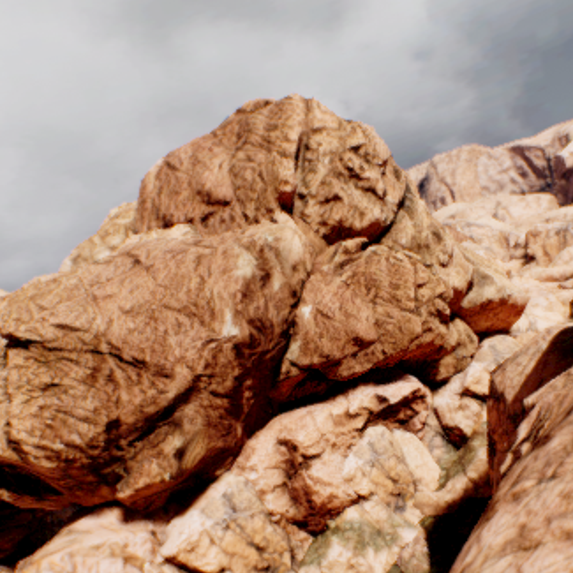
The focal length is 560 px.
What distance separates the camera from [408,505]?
1603 inches

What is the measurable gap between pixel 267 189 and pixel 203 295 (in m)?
12.9

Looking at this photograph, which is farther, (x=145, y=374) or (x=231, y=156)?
(x=231, y=156)

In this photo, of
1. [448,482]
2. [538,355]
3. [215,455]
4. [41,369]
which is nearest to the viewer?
[538,355]

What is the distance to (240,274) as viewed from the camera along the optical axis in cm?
3699

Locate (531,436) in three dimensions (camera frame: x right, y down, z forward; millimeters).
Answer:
(5613, 3414, 11968)

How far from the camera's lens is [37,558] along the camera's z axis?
31314 millimetres

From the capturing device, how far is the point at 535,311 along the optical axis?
5435cm

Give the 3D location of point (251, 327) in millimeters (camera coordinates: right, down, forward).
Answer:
(-2111, 2744, 36673)

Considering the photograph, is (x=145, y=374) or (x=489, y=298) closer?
(x=145, y=374)

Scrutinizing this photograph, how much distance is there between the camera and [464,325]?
4846cm

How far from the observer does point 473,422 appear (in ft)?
144

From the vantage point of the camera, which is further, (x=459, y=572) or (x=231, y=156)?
(x=231, y=156)

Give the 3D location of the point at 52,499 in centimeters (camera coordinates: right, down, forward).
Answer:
(-1483, 1379, 3680)

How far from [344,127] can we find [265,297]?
17291mm

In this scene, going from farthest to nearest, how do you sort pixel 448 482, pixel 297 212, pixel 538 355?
pixel 297 212, pixel 448 482, pixel 538 355

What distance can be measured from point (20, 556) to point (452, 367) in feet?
175

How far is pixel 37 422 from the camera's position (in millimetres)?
33010

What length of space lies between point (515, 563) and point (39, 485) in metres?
35.6

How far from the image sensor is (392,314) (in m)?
41.9

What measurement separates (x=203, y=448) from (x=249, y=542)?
6952 millimetres

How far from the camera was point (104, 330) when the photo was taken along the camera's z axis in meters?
34.8

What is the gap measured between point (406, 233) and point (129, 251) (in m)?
21.9
